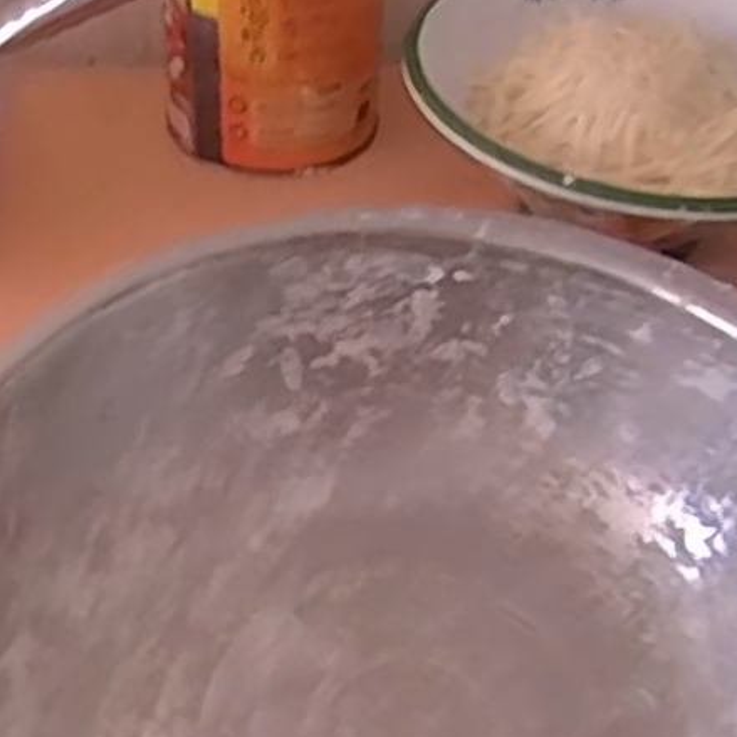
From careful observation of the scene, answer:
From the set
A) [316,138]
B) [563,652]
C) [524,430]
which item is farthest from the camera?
[316,138]

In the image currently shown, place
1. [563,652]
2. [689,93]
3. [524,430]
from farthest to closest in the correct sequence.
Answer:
[689,93]
[524,430]
[563,652]

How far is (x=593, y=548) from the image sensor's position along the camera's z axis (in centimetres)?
47.7

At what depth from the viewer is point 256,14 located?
575 millimetres

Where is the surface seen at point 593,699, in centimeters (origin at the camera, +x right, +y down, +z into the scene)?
(8.3, 12.1, 43.4)

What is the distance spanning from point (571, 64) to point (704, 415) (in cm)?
20.9

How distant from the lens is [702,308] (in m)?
0.44

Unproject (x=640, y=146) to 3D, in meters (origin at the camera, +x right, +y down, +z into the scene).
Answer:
(0.127, -0.104, 0.532)

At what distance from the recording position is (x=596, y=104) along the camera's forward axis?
540 millimetres

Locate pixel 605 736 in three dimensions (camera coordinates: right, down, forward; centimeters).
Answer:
(8.5, 13.2, 42.6)

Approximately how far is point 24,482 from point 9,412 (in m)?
0.03

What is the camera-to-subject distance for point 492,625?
45.4 centimetres

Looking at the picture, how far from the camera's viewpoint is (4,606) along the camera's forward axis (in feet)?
1.30

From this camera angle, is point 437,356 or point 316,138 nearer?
point 437,356

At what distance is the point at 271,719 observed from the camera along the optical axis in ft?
1.37

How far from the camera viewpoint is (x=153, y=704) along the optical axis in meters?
0.42

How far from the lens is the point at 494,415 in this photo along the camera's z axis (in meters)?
0.49

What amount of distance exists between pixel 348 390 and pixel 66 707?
16.9 centimetres

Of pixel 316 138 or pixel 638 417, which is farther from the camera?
pixel 316 138

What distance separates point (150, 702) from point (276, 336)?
5.88 inches

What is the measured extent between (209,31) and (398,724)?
14.30 inches

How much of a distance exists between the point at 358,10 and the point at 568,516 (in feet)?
0.96

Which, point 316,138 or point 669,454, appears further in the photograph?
point 316,138
